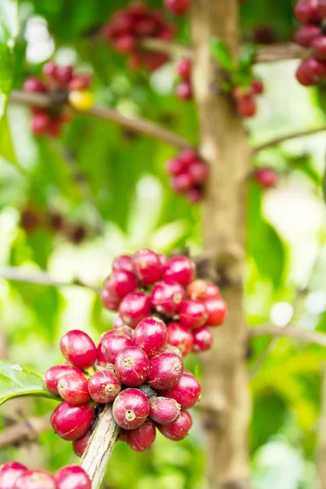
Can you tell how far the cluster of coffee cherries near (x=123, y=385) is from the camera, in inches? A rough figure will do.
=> 11
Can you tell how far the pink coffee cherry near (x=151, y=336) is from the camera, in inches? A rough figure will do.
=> 11
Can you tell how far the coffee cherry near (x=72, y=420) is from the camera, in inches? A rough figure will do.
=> 11
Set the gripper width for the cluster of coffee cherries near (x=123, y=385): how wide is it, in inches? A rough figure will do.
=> 2
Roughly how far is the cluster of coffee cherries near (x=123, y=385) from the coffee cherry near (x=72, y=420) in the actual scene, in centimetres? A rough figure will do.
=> 2
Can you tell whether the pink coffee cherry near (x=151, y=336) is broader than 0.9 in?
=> nope
